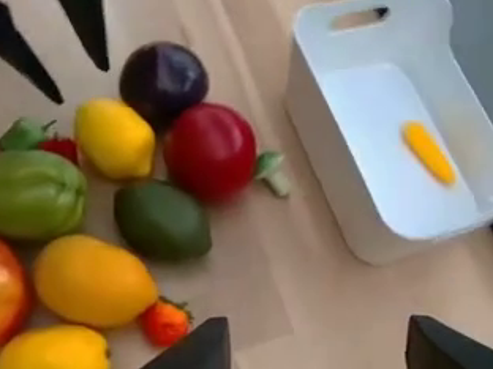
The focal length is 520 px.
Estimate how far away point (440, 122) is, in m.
0.454
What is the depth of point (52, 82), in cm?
30.4
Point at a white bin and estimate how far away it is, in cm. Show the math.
Position in the image: (375, 71)
Endpoints: (309, 154), (468, 84)
Size in the image = √((468 − 309)² + (154 − 84)²) = 174 px
Real size ≈ 14.4 cm
Depth = focal length × real size ÷ size in the image = 520 × 14.4 ÷ 174 = 43.0 cm
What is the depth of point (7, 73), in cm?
41.7
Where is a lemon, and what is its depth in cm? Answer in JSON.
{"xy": [52, 365], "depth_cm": 30.2}
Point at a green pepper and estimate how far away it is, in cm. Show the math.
Position in the image: (27, 133)
Endpoints: (3, 135), (49, 132)
Size in the image = √((49 − 3)² + (135 − 132)²) = 46 px
Real size ≈ 3.1 cm
Depth = focal length × real size ÷ size in the image = 520 × 3.1 ÷ 46 = 35.0 cm
